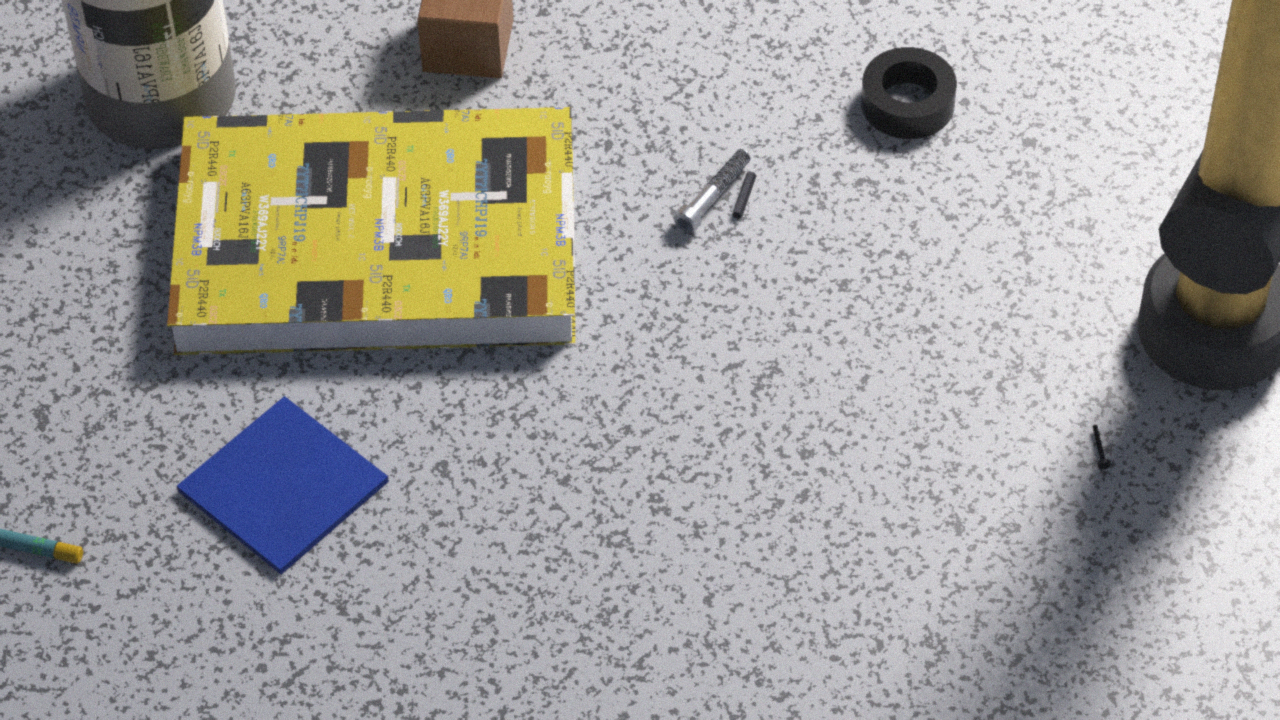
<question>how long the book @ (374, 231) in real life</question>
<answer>22 cm</answer>
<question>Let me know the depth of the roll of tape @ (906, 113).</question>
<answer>182 cm</answer>
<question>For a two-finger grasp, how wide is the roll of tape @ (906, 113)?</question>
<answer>5 cm</answer>
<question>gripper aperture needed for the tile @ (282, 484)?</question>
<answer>8 cm</answer>
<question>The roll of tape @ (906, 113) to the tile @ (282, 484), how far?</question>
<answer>42 cm</answer>
